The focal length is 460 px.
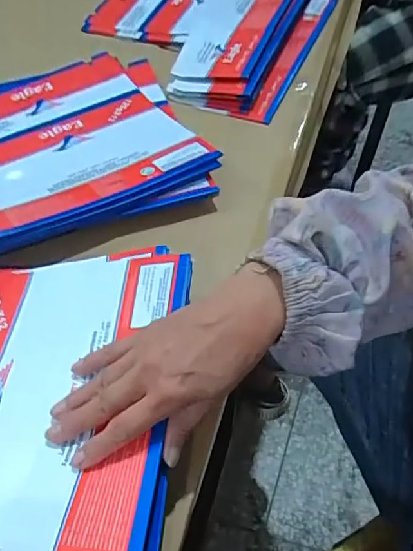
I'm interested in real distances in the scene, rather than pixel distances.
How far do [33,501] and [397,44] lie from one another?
894mm

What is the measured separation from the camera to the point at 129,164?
541mm

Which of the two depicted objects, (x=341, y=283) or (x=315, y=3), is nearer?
(x=341, y=283)

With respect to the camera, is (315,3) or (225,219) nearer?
(225,219)

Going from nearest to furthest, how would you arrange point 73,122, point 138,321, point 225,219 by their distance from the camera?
1. point 138,321
2. point 225,219
3. point 73,122

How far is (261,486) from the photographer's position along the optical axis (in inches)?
38.92

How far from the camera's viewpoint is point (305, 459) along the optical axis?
102.8cm

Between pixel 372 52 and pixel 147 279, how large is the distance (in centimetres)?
67.2

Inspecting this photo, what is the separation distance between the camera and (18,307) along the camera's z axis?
406 millimetres

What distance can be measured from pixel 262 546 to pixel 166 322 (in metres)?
0.818

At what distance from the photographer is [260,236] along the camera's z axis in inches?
21.17

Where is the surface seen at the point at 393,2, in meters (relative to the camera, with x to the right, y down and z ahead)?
(0.343, -0.476, 0.952)

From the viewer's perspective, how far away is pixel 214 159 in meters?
0.523

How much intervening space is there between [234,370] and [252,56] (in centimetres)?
50.5

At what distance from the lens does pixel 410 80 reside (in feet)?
3.045

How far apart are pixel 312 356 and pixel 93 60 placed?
1.789 ft

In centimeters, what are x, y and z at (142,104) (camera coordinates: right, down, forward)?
(-8.1, -20.6, 64.1)

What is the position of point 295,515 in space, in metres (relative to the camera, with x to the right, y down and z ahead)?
(0.202, 0.544, 0.942)

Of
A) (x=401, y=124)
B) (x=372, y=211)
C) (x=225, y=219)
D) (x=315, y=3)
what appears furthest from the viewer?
(x=401, y=124)

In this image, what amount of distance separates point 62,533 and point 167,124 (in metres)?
0.472

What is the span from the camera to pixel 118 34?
2.499ft

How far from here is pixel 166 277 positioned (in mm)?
372

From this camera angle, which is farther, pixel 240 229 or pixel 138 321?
pixel 240 229
